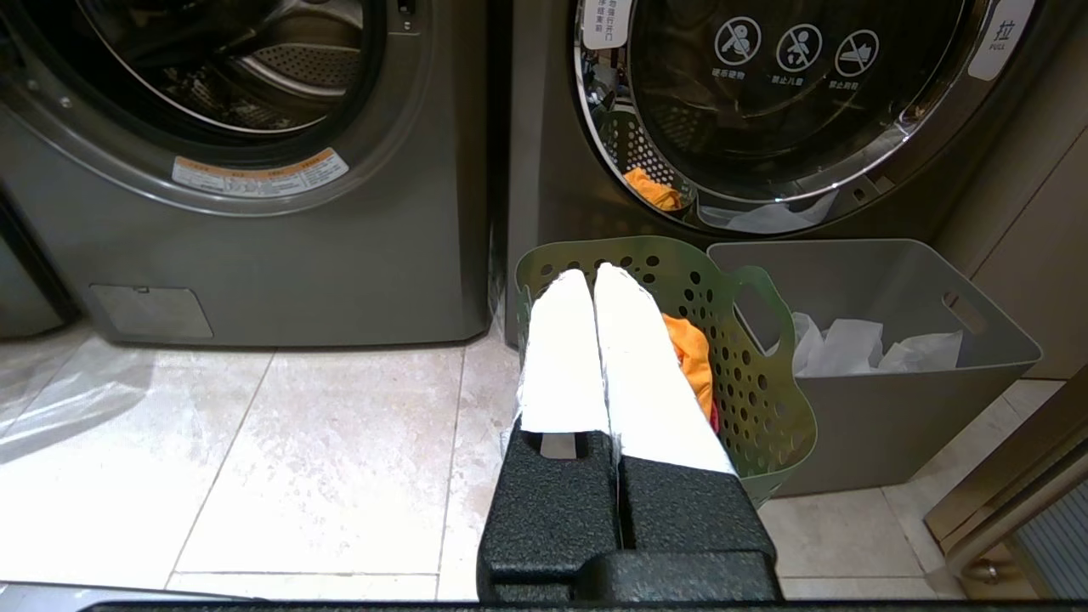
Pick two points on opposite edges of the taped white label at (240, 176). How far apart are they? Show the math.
Actual span: about 24.7 cm
Opposite edges: (173, 180), (347, 170)
Span in the image = sqrt((347 - 173)^2 + (180 - 170)^2) = 174 px
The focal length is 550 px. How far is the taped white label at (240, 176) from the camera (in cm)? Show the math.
Depth = focal length * actual span / span in the image = 550 * 24.7 / 174 = 78.1 cm
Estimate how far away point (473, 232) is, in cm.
87.4
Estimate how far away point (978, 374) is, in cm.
66.4
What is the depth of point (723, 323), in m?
0.715
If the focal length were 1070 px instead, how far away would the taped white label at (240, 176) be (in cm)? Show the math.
Depth = focal length * actual span / span in the image = 1070 * 24.7 / 174 = 151.9 cm
